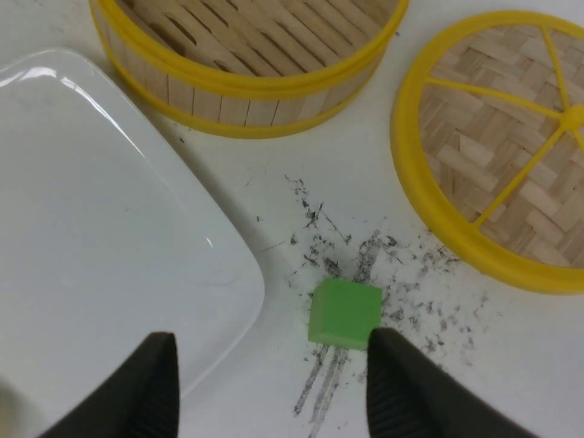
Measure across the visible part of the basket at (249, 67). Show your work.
Physical size ≈ 17.9 cm
Edges: (117, 69), (375, 69)
Apparent size = 375 − 117 = 258 px
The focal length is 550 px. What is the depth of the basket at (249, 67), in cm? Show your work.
Distance from the camera = focal length × physical size ÷ apparent size = 550 × 17.9 ÷ 258 = 38.2 cm
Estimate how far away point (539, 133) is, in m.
0.38
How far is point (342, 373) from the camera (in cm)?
34.9
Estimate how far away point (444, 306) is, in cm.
37.2
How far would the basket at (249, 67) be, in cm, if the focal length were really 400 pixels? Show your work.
Distance from the camera = focal length × physical size ÷ apparent size = 400 × 17.9 ÷ 258 = 27.8 cm
